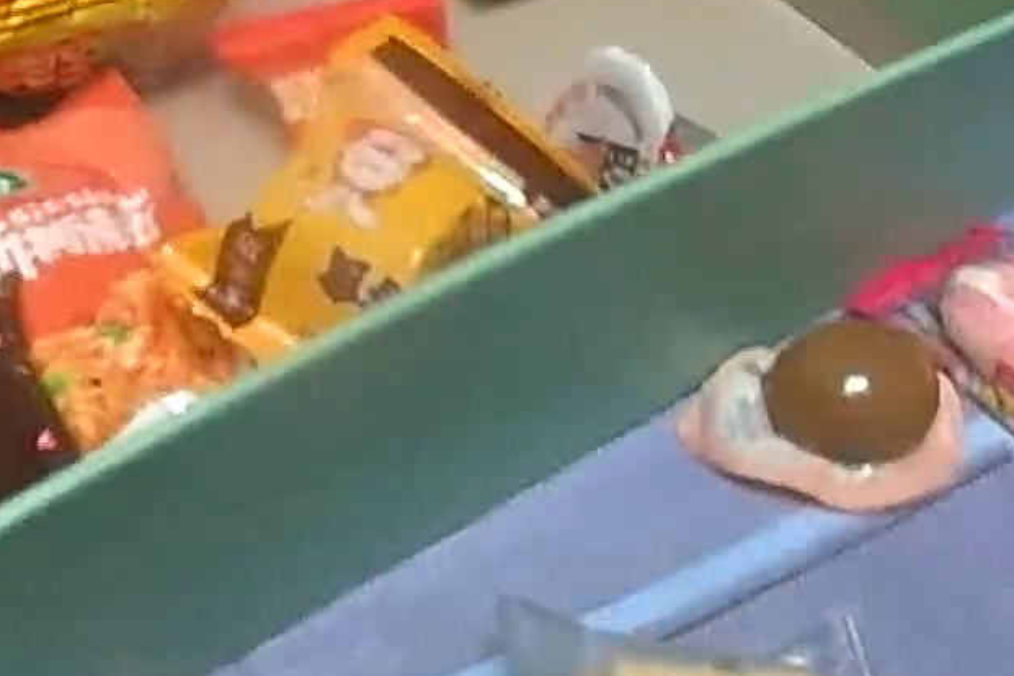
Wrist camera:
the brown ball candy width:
3 centimeters
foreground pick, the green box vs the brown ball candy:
the green box
